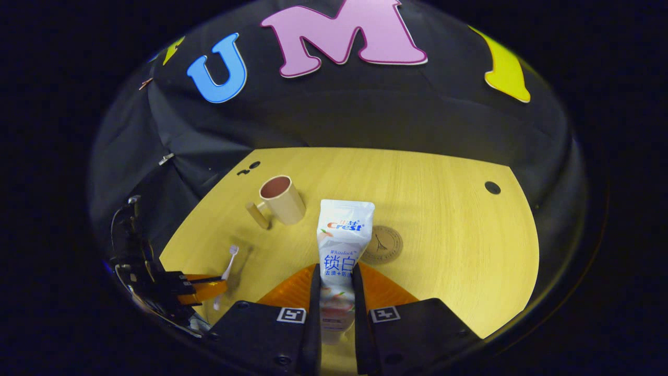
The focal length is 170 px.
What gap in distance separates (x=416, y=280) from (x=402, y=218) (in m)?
0.155

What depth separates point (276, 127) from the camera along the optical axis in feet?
1.800

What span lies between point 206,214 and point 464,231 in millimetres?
765

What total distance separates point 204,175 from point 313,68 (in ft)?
2.872

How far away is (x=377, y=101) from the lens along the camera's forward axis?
14.40 inches

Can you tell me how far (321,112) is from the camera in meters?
0.447

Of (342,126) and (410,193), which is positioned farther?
(342,126)

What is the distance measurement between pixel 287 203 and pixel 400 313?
0.316m

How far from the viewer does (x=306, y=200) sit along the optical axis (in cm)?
43.8

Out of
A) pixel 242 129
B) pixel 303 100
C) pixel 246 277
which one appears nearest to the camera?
pixel 246 277

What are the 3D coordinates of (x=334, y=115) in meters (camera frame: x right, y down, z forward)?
(-0.001, -0.259, 0.447)

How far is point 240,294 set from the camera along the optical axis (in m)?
0.251

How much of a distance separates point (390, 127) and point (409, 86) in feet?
0.520

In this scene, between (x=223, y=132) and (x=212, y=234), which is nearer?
(x=212, y=234)

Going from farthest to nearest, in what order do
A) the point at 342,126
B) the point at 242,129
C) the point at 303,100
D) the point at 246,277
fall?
the point at 242,129
the point at 342,126
the point at 303,100
the point at 246,277

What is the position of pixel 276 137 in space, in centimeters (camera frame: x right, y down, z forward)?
(-23.1, -25.0, 60.2)

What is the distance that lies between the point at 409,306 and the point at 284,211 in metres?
0.326

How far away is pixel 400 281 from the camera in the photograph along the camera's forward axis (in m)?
0.236

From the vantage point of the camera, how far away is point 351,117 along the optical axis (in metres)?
0.440

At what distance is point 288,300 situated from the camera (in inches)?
3.13

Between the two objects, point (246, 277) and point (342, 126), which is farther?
point (342, 126)

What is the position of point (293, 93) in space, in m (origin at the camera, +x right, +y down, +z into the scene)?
(-0.118, -0.323, 0.394)

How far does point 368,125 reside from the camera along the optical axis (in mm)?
451
